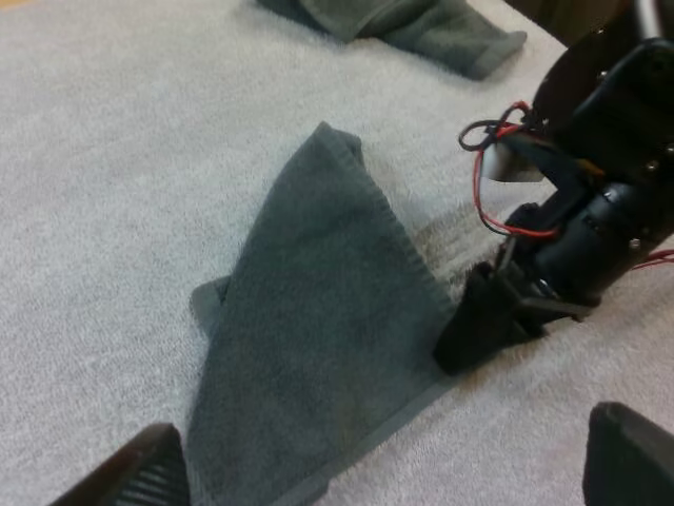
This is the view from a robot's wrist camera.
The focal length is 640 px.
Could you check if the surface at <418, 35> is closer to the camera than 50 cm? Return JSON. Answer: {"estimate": false}
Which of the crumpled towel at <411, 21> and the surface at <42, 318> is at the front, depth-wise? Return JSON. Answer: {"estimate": "surface at <42, 318>"}
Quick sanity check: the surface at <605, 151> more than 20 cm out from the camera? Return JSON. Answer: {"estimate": true}
